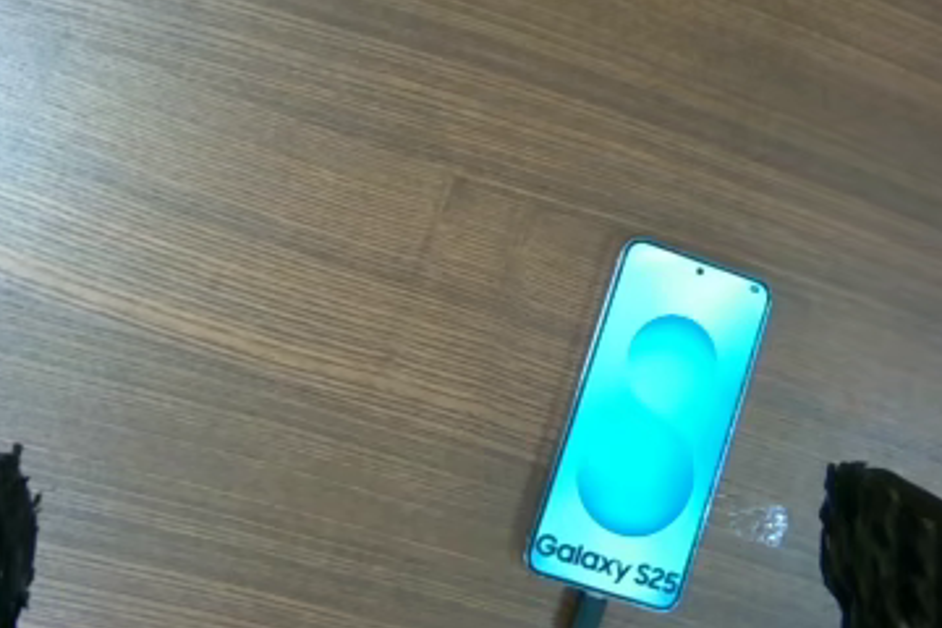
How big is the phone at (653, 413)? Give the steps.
Real size ≈ 14.7 cm
Edges: (597, 593), (703, 259)
Apparent size = √((703 − 597)² + (593 − 259)²) = 350 px
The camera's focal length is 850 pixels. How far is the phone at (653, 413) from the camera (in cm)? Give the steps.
Distance = focal length × real size ÷ apparent size = 850 × 14.7 ÷ 350 = 35.7 cm
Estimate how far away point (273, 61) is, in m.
0.352
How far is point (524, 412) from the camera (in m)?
0.359
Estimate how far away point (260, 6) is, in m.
0.352
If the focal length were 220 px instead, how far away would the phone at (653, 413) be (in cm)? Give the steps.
Distance = focal length × real size ÷ apparent size = 220 × 14.7 ÷ 350 = 9.2 cm
